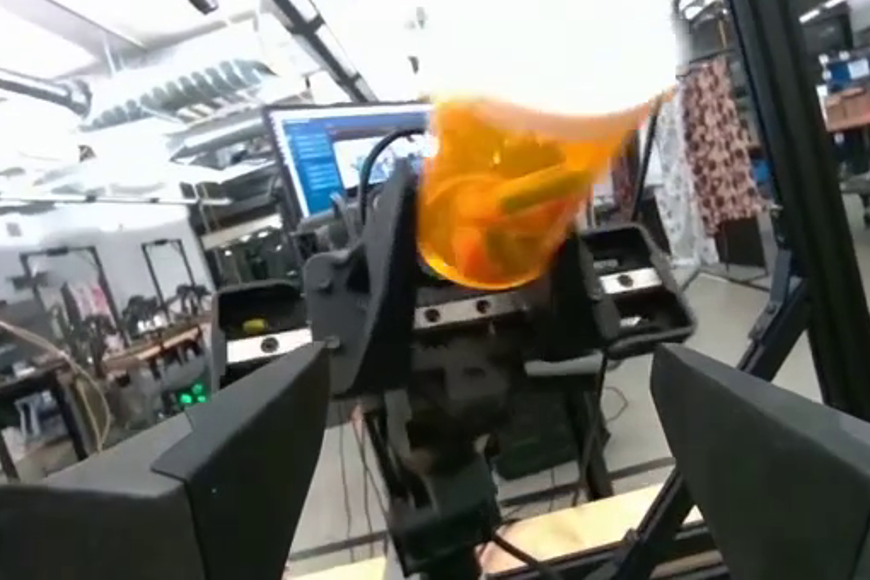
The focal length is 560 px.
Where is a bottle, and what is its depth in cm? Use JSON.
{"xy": [553, 50], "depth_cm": 9.7}
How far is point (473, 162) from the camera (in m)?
0.114
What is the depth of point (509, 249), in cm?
13.2
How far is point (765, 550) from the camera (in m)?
0.074
